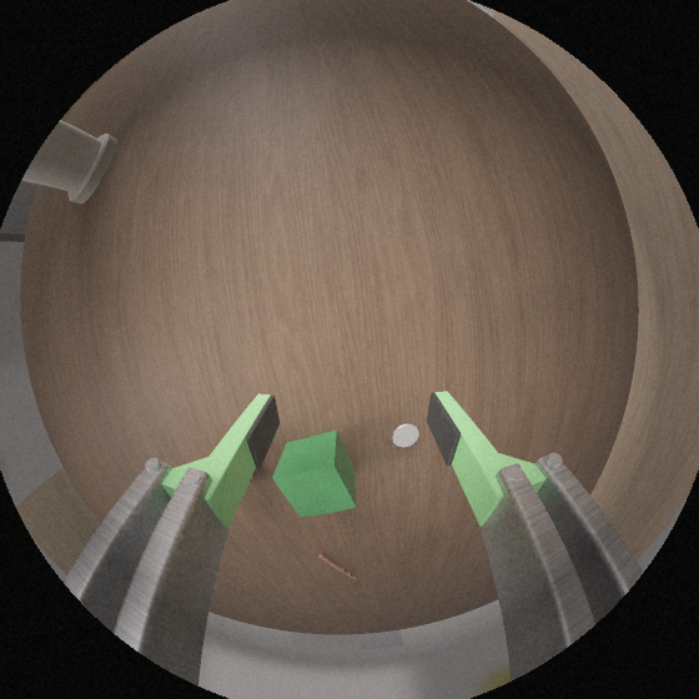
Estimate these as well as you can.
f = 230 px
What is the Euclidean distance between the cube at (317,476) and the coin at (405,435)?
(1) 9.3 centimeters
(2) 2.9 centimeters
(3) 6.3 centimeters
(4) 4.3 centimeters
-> 3
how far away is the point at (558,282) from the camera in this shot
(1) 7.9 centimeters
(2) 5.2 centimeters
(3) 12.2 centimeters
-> 3
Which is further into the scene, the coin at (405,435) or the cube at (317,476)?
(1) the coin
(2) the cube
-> 1
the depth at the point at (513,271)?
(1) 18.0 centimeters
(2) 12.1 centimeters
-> 2
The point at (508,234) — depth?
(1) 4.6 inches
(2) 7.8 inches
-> 1
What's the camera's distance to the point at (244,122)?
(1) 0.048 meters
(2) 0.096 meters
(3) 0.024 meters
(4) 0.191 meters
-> 2
